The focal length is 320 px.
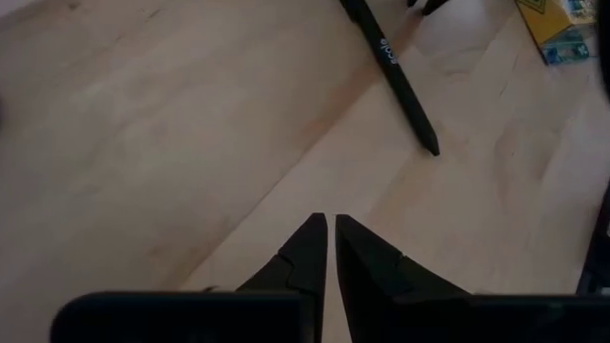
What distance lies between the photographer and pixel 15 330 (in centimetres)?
11.6

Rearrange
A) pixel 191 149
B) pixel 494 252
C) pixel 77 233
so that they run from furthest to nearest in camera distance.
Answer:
pixel 494 252 → pixel 191 149 → pixel 77 233

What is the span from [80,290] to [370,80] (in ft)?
0.609

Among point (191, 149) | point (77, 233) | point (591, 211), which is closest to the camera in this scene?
point (77, 233)

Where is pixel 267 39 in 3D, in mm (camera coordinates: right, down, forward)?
(-22, -77, 187)

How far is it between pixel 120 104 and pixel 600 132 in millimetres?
369

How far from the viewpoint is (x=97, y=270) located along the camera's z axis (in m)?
0.129

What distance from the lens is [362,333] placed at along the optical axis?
76 mm

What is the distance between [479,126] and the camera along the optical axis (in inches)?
9.03

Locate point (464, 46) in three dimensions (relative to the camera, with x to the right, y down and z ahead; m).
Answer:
(0.123, -0.096, 0.248)

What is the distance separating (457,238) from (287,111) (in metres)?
0.128

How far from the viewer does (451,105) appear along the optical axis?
225mm

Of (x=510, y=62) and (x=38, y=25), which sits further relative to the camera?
(x=510, y=62)

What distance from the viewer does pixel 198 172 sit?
0.154m

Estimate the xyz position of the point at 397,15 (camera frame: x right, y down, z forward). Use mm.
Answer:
(66, -111, 230)

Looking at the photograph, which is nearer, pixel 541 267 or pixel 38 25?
pixel 38 25

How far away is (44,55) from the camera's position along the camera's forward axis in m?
0.144

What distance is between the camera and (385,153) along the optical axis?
0.194 metres

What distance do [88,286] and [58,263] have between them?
0.048 feet

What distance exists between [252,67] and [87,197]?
4.06 inches

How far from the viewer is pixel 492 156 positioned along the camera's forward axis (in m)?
0.226

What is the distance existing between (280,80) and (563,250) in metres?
0.229

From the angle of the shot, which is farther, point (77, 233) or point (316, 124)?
point (316, 124)
